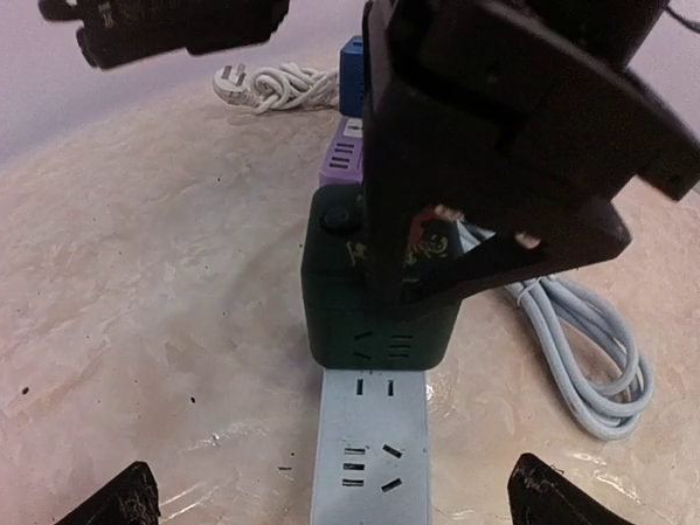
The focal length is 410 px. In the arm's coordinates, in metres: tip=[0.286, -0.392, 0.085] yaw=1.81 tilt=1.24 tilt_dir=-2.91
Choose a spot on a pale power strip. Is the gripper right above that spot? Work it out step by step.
Pale power strip: at (371, 479)
Going straight down, the gripper lands at: (328, 523)
Error right in the image ~ 0.016 m
Error up in the image ~ 0.016 m
Image right, in the arm's axes = (cos(yaw), sin(yaw)) = (cos(1.81), sin(1.81)) = (-0.237, 0.972)
Image up, in the arm's axes = (-sin(yaw), cos(yaw)) = (-0.972, -0.237)
Move = error right * image right + error up * image up = 0.016 * (-0.237, 0.972) + 0.016 * (-0.972, -0.237) = (-0.019, 0.012) m
Target = tip + move = (0.286, -0.392) + (-0.019, 0.012) = (0.267, -0.380) m
Distance to move = sqrt((-0.019)**2 + 0.012**2) = 0.022 m
Lined up (within 0.02 m)? 0.022 >= 0.02, so no
